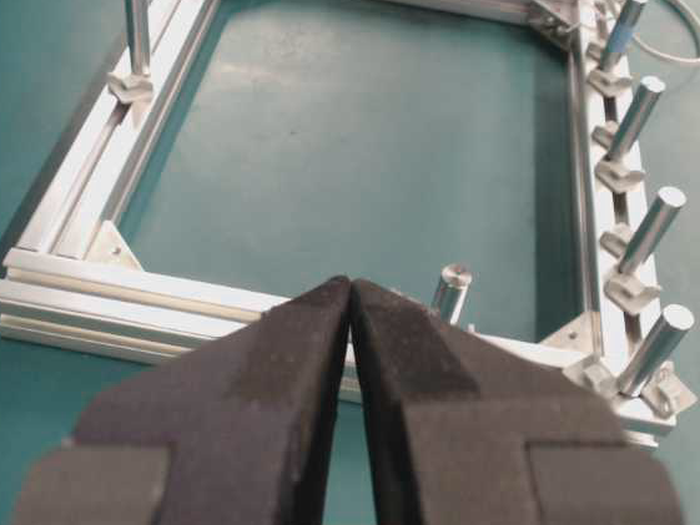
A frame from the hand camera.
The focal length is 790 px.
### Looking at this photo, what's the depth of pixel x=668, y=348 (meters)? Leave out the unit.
0.322

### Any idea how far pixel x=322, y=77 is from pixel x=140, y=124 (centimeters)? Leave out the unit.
14.0

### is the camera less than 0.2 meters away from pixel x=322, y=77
Nope.

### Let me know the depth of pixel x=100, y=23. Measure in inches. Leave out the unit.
20.9

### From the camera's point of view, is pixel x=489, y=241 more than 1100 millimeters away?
Nope.

